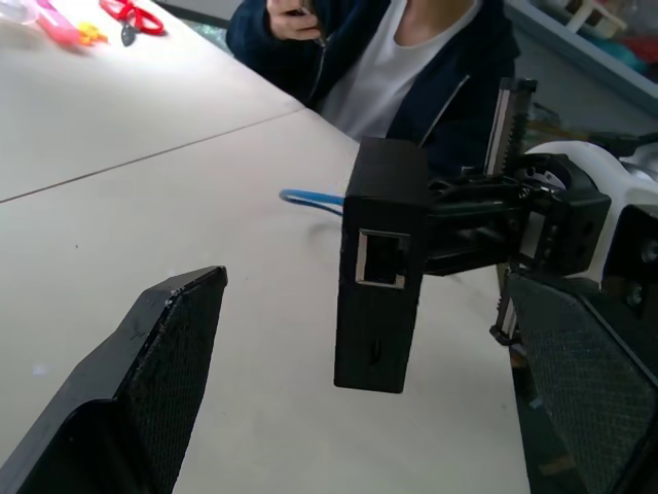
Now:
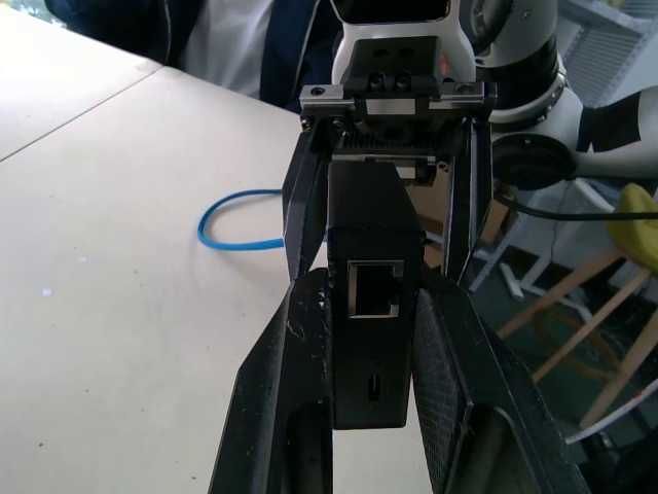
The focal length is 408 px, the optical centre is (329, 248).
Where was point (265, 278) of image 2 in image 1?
hidden
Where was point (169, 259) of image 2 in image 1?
[277, 278]
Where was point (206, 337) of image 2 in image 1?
[294, 361]
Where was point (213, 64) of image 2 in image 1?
[346, 115]
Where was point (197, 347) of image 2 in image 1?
[285, 369]
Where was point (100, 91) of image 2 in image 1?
[250, 115]
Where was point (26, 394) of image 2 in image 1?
hidden
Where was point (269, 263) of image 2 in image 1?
hidden
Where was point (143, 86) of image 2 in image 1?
[285, 120]
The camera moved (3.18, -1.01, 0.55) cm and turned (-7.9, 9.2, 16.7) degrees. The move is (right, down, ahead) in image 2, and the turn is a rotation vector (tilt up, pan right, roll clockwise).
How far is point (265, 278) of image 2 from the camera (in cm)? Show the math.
Match in image 1: hidden, so can't triangulate
Depth ≈ 32.7 cm
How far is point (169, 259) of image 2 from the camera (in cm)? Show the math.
Match in image 1: (277, 278)
Lens distortion: small
With the camera's turn undone = (277, 278) rotated by (7.9, -9.2, -16.7) degrees = (213, 246)
Disparity in x = 213 - 169 = 44 px
Pixels from centre = 213 - 329 = -116 px
Depth = (focal length · move right - pixels from centre · move ahead) / disparity = (408 · 3.18 - (-116) · 0.55) / 44 = (1297.44 - (-63.8)) / 44 = 1361.24 / 44 = 30.9 cm
